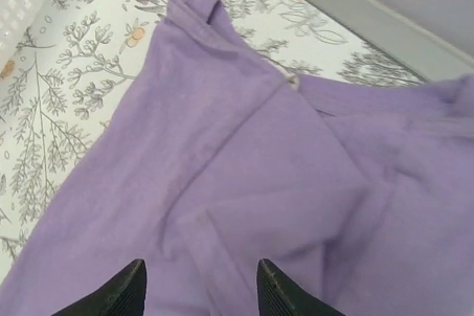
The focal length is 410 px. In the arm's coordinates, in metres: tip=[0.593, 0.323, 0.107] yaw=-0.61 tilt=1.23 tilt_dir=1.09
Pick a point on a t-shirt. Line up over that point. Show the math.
T-shirt: at (390, 199)
Where the gripper would land: (251, 297)
Gap right in the image ≈ 0.074 m
Gap up in the image ≈ 0.046 m
Image right, in the arm's axes = (cos(yaw), sin(yaw)) = (cos(-0.61), sin(-0.61)) = (0.820, -0.573)
Image up, in the arm's axes = (-sin(yaw), cos(yaw)) = (0.573, 0.820)
Move = gap right × image right + gap up × image up = 0.074 × (0.820, -0.573) + 0.046 × (0.573, 0.820) = (0.087, -0.005) m
Target = tip + move = (0.593, 0.323) + (0.087, -0.005) = (0.680, 0.318) m
Length of the move = √(0.087² + (-0.005)²) = 0.087 m
Lined up to begin with (within 0.02 m)? 0.087 ≥ 0.02, so no
